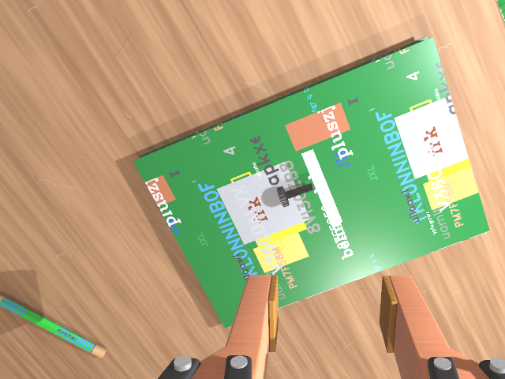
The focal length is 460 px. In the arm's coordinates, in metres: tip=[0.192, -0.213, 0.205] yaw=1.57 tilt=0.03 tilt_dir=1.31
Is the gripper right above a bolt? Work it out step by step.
Bolt: at (292, 193)
Going straight down, the gripper lands at: (311, 177)
Offset right in the picture ≈ -0.014 m
Offset up in the picture ≈ -0.009 m
Picture right, in the arm's axes = (cos(yaw), sin(yaw)) = (cos(1.57), sin(1.57)) = (0.001, 1.000)
Picture up, in the arm's axes = (-sin(yaw), cos(yaw)) = (-1.000, 0.001)
Move = offset right · picture right + offset up · picture up = -0.014 · (0.001, 1.000) + (-0.009) · (-1.000, 0.001) = (0.009, -0.014) m
Target = tip + move = (0.192, -0.213) + (0.009, -0.014) = (0.201, -0.227) m
Length of the move = √(0.009² + (-0.014)²) = 0.017 m
Lined up (within 0.02 m)? 0.017 < 0.02, so yes
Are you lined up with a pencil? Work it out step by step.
Pencil: at (46, 324)
Going straight down, the gripper lands at: (311, 177)
Offset right in the picture ≈ -0.210 m
Offset up in the picture ≈ -0.125 m
Picture right, in the arm's axes = (cos(yaw), sin(yaw)) = (cos(1.57), sin(1.57)) = (0.001, 1.000)
Picture up, in the arm's axes = (-sin(yaw), cos(yaw)) = (-1.000, 0.001)
Move = offset right · picture right + offset up · picture up = -0.210 · (0.001, 1.000) + (-0.125) · (-1.000, 0.001) = (0.125, -0.210) m
Target = tip + move = (0.192, -0.213) + (0.125, -0.210) = (0.317, -0.423) m
Length of the move = √(0.125² + (-0.210)²) = 0.244 m
Lined up (within 0.02 m)? 0.244 ≥ 0.02, so no
